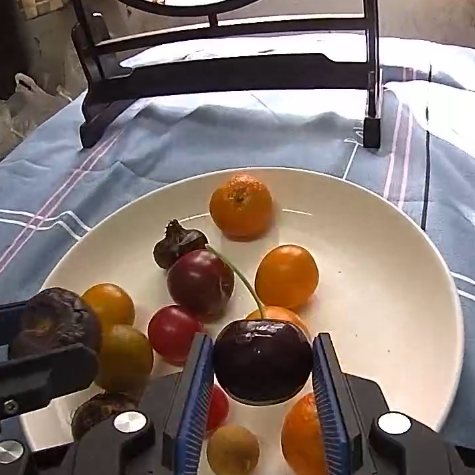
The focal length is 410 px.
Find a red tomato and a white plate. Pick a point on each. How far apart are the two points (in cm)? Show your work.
Red tomato: at (173, 328), depth ≈ 21.6 cm
White plate: at (385, 300), depth ≈ 23.4 cm
Difference in the image plane ≈ 12.1 cm
Depth difference = 23.4 − 21.6 = 1.8 cm
Total distance = √(difference in the image plane² + depth difference²) = √(12.1² + 1.8²) = 12.2 cm
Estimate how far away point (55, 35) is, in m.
1.24
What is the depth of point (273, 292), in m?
0.23
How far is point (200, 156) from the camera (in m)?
0.41
